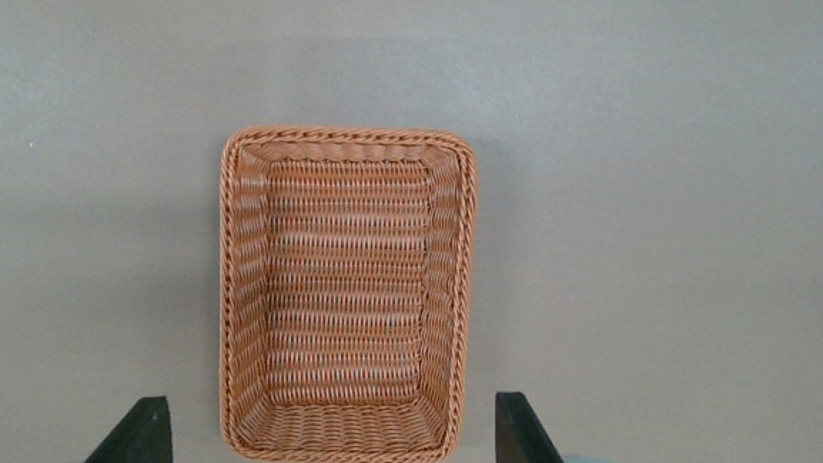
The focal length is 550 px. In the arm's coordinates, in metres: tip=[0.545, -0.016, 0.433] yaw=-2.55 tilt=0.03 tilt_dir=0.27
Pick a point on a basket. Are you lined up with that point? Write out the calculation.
Basket: at (348, 222)
Going straight down, the gripper lands at: (365, 216)
Offset right in the image ≈ -0.017 m
Offset up in the image ≈ -0.006 m
Image right, in the arm's axes = (cos(yaw), sin(yaw)) = (cos(-2.55), sin(-2.55)) = (-0.830, -0.558)
Image up, in the arm's axes = (-sin(yaw), cos(yaw)) = (0.558, -0.830)
Move = offset right * image right + offset up * image up = -0.017 * (-0.830, -0.558) + (-0.006) * (0.558, -0.830) = (0.011, 0.014) m
New position = tip + move = (0.545, -0.016) + (0.011, 0.014) = (0.556, -0.002) m
Length of the move = sqrt(0.011^2 + 0.014^2) = 0.018 m
Lined up (within 0.02 m)? 0.018 < 0.02, so yes
